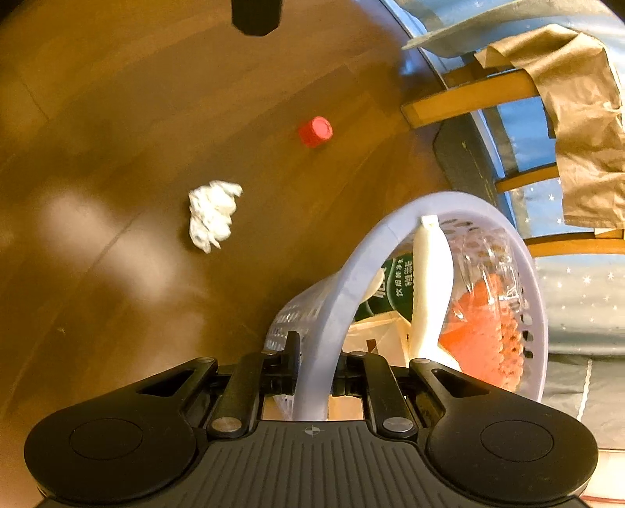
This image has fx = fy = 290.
Q1. What is the depth value of pixel (304, 211)?
A1. About 13.4 inches

Q2. What's the depth to pixel (313, 57)?
A2. About 13.9 inches

Q3. Guess how far pixel (413, 367) is from the lens.
A3. About 3.4 inches

Q4. Compare pixel (537, 288) with pixel (384, 87): which one is closer to the camera?
A4. Pixel (537, 288)

Q5. Depth of pixel (505, 154) from the viewer?
A5. About 28.6 inches

Q6. I want to know how far pixel (129, 53) is from the camera.
A6. About 7.9 inches

Q7. Next, the distance between pixel (304, 211) and pixel (384, 87).
A7. About 13.1 inches

